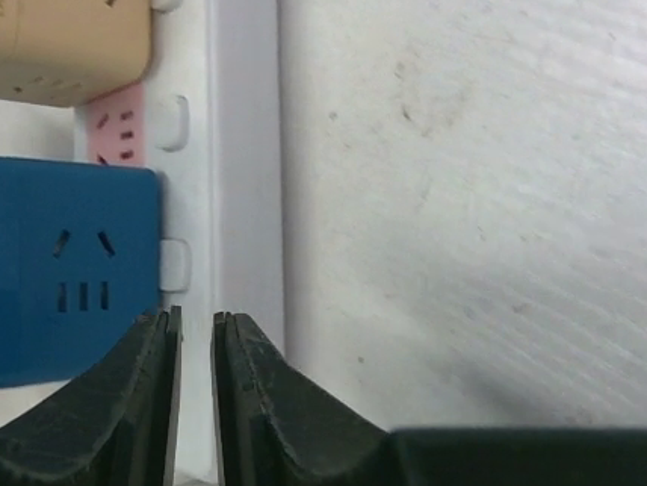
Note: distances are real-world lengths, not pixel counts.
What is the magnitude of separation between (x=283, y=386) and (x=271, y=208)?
10.0 cm

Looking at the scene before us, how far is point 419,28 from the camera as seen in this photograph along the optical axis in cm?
17.2

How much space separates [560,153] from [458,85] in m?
0.03

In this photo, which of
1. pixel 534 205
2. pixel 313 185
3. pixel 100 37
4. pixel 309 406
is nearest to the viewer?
pixel 309 406

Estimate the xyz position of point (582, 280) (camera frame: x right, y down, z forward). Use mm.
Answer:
(53, 8, 148)

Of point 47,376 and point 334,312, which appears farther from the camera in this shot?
point 334,312

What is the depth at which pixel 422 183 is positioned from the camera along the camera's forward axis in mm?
172

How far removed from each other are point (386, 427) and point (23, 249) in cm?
10.6

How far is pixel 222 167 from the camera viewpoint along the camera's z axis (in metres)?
0.18

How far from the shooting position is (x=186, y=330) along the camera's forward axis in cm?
18.2

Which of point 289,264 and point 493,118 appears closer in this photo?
point 493,118

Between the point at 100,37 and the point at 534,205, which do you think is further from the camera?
the point at 100,37

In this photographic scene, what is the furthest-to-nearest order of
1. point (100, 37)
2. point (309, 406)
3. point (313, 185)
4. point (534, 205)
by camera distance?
point (313, 185), point (100, 37), point (534, 205), point (309, 406)

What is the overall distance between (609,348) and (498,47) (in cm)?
7.0

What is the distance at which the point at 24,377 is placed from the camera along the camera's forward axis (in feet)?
0.52

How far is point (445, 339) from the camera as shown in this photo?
16.8 centimetres

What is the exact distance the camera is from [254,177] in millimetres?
186

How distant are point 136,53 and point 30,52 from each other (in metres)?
0.03

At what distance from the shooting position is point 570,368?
0.15 m

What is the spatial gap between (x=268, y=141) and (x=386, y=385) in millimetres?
75

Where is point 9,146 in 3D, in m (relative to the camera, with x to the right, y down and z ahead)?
(-0.169, -0.052, 0.331)

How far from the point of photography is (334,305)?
19.0 cm

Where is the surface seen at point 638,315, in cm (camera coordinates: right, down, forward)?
(6.1, 1.4, 14.1)
